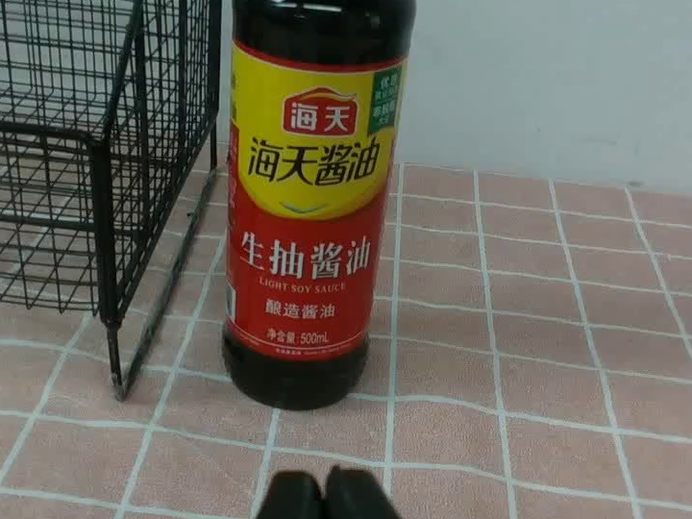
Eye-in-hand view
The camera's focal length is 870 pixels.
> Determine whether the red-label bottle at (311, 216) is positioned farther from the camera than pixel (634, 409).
no
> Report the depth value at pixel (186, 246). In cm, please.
49.2 cm
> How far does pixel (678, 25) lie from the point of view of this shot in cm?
54.3 cm
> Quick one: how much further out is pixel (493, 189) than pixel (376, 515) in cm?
48.8 cm
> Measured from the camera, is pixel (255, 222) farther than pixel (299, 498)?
yes
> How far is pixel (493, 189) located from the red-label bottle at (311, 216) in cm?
28.8 cm
